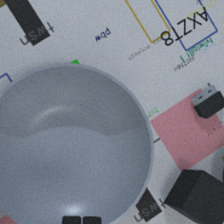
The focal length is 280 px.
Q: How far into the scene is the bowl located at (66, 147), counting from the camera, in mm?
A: 277 mm
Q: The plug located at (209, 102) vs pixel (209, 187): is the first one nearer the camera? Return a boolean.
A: False
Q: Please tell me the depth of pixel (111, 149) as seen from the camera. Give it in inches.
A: 11.2 in
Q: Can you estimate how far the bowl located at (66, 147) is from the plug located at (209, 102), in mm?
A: 156 mm
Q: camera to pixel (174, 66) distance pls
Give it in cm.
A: 32.0 cm
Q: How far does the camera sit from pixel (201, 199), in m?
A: 0.257 m
